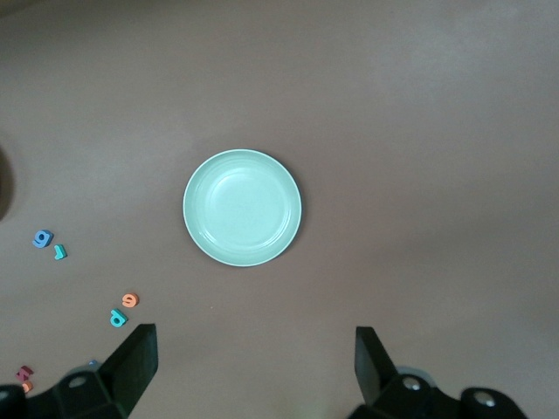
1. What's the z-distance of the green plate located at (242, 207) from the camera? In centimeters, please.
58.8cm
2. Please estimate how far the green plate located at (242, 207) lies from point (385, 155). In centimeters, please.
26.0cm
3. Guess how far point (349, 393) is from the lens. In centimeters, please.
63.7cm
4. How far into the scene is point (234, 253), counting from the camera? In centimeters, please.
59.4cm
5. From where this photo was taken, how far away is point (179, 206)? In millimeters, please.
596mm
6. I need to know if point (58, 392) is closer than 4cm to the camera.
no
